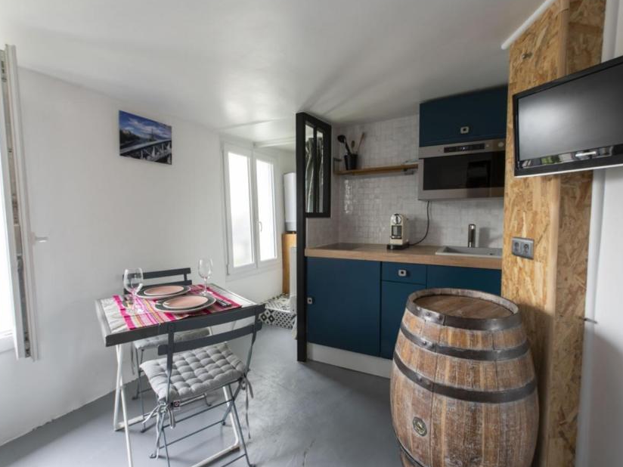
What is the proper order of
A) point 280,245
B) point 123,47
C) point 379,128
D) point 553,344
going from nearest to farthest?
1. point 553,344
2. point 123,47
3. point 379,128
4. point 280,245

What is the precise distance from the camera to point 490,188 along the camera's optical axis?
2.08 metres

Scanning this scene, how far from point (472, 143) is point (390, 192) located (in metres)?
0.84

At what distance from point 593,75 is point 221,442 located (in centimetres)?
240

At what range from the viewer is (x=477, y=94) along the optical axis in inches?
81.5

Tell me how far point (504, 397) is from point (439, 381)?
0.68 ft

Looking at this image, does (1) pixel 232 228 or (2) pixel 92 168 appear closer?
(2) pixel 92 168

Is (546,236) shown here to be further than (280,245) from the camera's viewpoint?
No

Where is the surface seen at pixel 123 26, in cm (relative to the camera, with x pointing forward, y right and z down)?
(133, -88, -96)

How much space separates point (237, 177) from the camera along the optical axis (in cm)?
337

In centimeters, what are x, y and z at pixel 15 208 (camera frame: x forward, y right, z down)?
(138, -143, -12)

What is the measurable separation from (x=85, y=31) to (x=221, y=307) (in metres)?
1.52

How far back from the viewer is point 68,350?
1.91 metres

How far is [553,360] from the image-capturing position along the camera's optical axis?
1.15 meters

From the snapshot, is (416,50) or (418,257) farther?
(418,257)

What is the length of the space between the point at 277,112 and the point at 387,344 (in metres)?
2.18

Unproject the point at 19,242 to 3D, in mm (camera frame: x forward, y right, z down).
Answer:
(1392, -1421, 47)

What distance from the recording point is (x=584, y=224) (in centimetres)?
113

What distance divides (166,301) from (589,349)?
2.06m

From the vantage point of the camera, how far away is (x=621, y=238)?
3.34 ft

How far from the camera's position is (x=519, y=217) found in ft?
4.49

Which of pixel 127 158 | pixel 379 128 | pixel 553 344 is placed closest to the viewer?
pixel 553 344

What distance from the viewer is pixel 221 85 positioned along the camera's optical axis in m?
1.96
